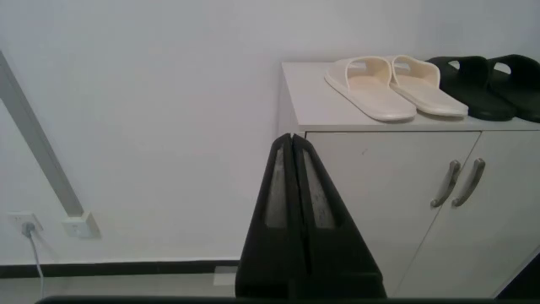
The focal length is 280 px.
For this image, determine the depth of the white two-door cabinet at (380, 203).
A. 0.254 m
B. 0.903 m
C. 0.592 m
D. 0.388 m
D
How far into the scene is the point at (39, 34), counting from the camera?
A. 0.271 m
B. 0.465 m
B
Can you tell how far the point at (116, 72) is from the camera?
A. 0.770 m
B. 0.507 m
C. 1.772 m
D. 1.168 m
B
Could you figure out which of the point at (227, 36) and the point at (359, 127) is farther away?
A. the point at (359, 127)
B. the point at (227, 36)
B
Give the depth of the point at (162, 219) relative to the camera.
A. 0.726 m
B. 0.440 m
A
